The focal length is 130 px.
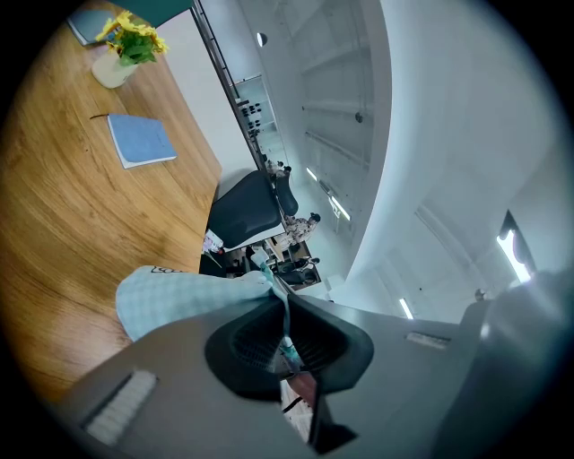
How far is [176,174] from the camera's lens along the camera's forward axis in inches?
13.44

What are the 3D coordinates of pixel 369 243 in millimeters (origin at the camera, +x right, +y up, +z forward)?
(1548, -295, 2310)

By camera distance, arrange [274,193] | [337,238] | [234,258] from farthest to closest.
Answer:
[337,238] → [234,258] → [274,193]

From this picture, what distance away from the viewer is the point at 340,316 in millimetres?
70

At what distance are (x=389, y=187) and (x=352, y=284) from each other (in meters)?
3.27

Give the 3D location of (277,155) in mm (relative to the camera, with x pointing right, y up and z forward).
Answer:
(-408, 3184, 5517)

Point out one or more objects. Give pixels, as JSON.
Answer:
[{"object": "checked fabric", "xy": [178, 300]}]

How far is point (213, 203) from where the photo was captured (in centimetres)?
83.0

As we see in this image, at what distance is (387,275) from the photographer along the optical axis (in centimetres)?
327.5

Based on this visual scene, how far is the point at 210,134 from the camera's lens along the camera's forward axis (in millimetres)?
600

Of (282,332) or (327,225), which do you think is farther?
(327,225)

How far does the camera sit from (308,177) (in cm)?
554.8

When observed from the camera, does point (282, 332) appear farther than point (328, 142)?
No

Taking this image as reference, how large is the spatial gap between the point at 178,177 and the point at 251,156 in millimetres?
502

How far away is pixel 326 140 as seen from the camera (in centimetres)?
388.7

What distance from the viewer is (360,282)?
3663 mm

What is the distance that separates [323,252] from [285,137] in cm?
468.4

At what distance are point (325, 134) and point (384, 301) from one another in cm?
553.1
